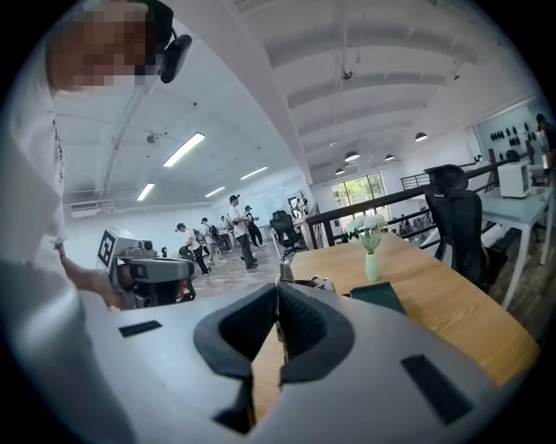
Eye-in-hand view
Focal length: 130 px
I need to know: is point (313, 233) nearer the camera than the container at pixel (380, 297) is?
nope
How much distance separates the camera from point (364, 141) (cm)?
Its depth is about 504.5 cm.
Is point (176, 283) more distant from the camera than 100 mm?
yep
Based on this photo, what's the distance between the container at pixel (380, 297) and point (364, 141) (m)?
Roughly 7.321 m.
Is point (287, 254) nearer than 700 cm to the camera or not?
yep
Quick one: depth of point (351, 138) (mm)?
I'd estimate 4666 mm.
